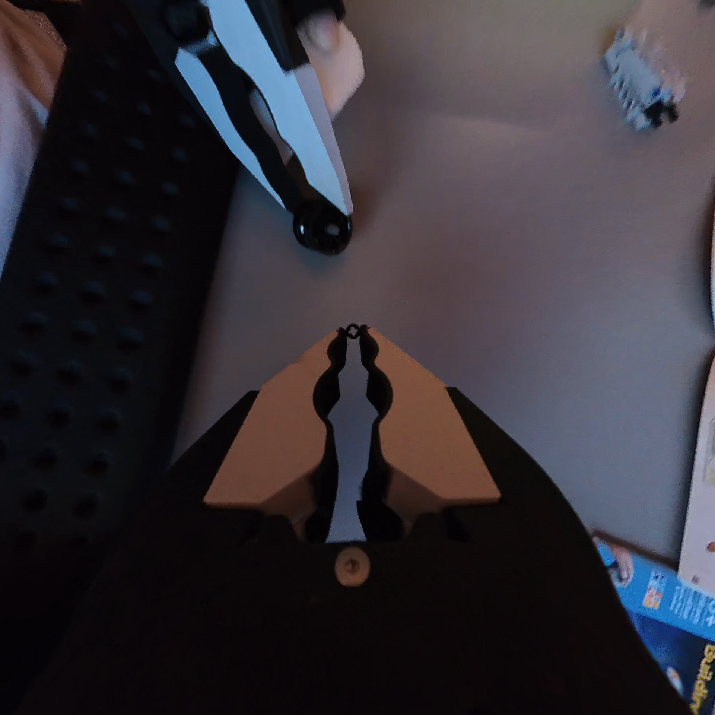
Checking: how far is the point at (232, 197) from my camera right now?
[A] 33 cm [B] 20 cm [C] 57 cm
[B]
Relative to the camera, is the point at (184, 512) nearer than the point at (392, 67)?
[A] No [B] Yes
[B]
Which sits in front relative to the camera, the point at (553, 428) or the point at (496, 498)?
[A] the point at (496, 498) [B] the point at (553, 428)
[A]
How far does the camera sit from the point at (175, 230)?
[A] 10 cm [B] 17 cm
[B]
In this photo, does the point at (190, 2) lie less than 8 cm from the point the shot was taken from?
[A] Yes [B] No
[B]
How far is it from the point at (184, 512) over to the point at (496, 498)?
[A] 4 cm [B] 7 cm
[B]
